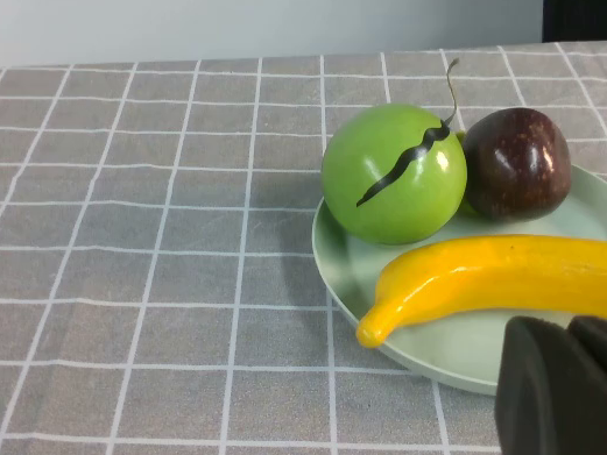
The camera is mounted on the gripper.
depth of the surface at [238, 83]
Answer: About 55.5 centimetres
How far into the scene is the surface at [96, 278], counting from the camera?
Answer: About 39.7 centimetres
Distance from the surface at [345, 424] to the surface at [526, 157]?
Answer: About 17.9 centimetres
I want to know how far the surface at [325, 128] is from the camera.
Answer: About 50.5 centimetres
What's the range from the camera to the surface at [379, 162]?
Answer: About 37.2 centimetres
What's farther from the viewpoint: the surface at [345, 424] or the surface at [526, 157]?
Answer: The surface at [526, 157]
